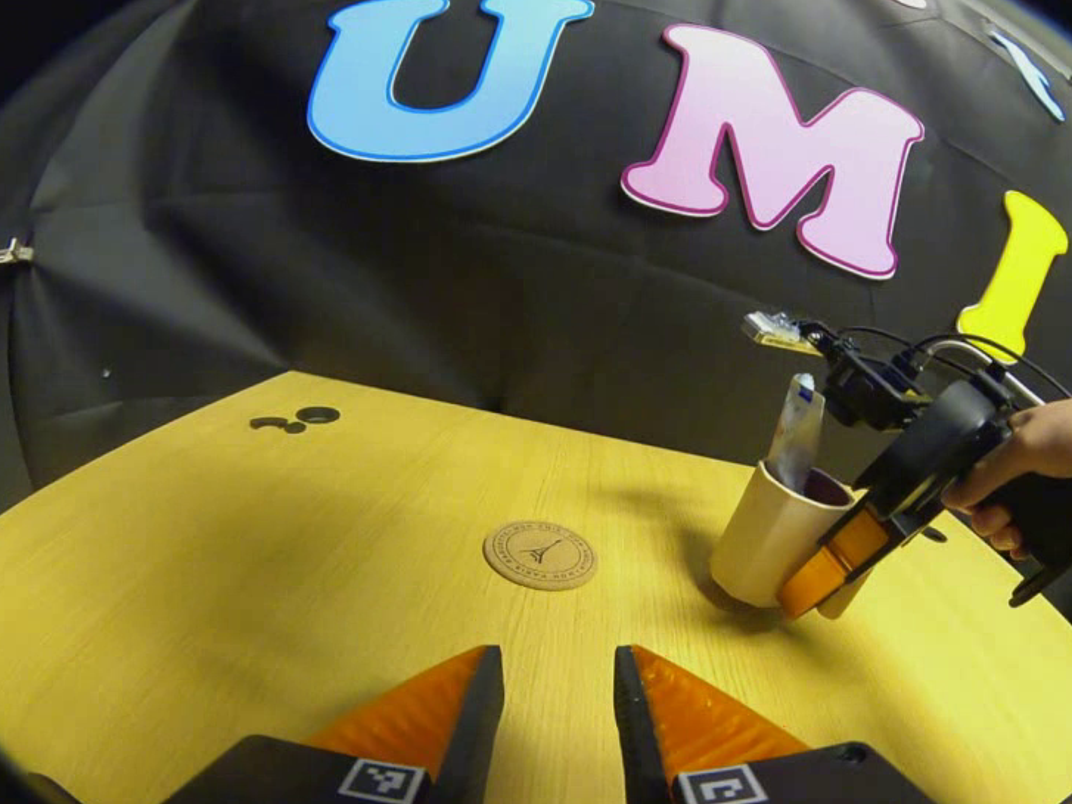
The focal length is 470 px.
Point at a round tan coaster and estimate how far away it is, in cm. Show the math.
Location: (540, 555)
Edge pixels: (482, 555), (596, 555)
Size in the image = 596 - 482 = 114 px
Actual size ≈ 9.2 cm
Distance from the camera = focal length × actual size / size in the image = 470 × 9.2 / 114 = 37.9 cm
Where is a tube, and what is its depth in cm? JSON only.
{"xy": [799, 430], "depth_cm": 30.8}
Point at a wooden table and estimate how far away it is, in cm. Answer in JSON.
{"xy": [217, 595], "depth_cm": 22.0}
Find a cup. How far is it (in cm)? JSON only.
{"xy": [766, 550], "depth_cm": 30.4}
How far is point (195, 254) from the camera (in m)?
0.431
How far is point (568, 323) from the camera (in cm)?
55.3
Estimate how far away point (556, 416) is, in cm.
65.1
